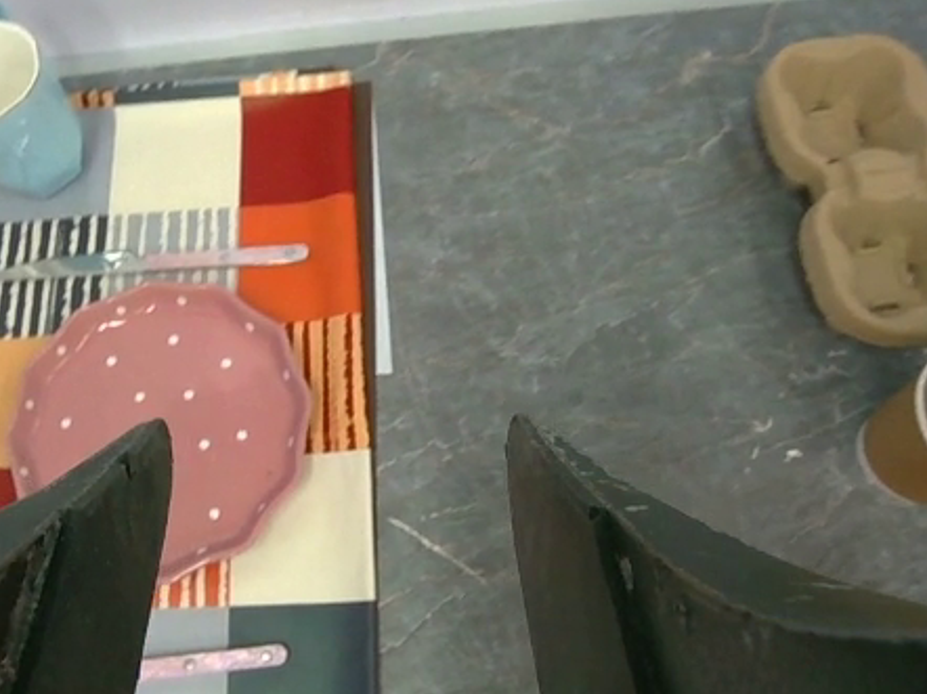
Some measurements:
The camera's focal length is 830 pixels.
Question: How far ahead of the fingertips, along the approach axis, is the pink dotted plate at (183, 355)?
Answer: 0.261 m

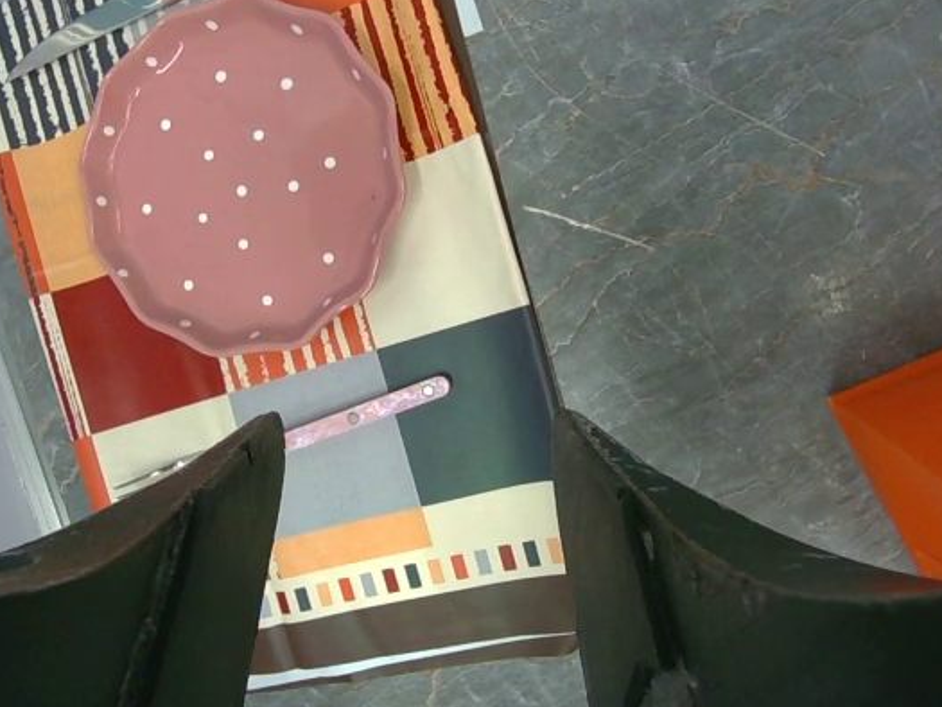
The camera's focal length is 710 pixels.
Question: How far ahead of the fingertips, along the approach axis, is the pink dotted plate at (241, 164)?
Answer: 0.247 m

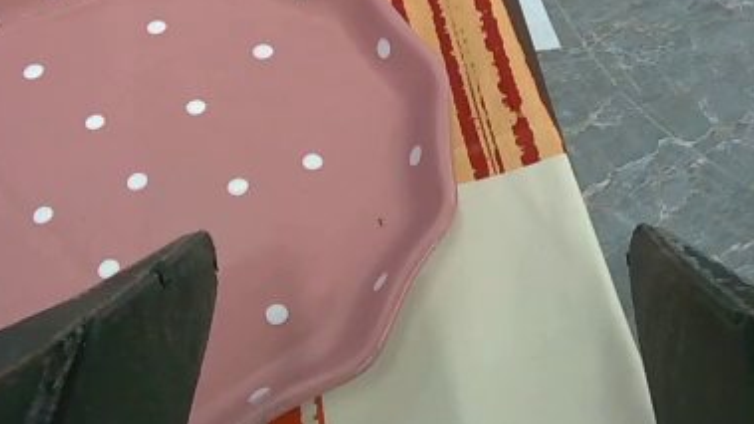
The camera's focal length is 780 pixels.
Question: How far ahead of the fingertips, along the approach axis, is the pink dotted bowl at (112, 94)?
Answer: 0.102 m

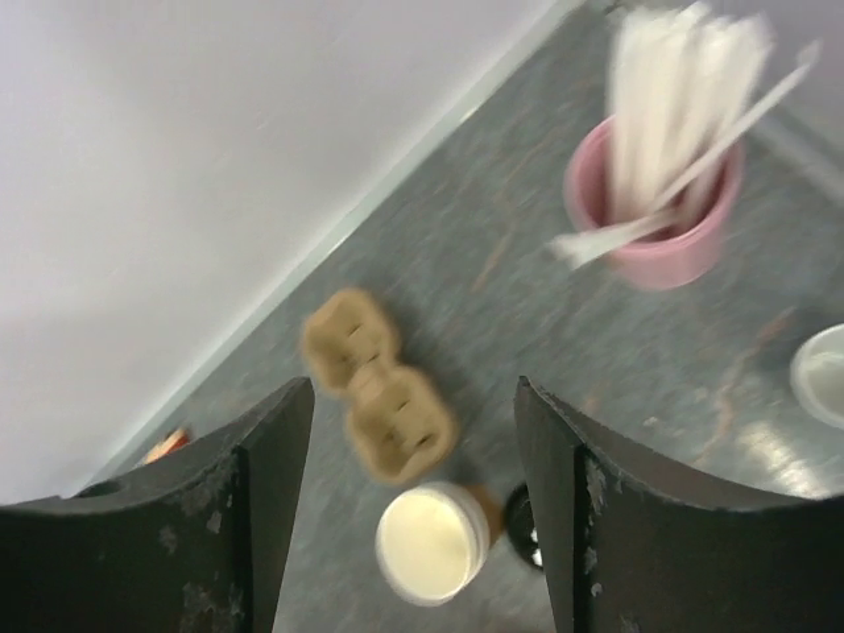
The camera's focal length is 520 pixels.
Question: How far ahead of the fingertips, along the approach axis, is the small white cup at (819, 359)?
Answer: 0.126 m

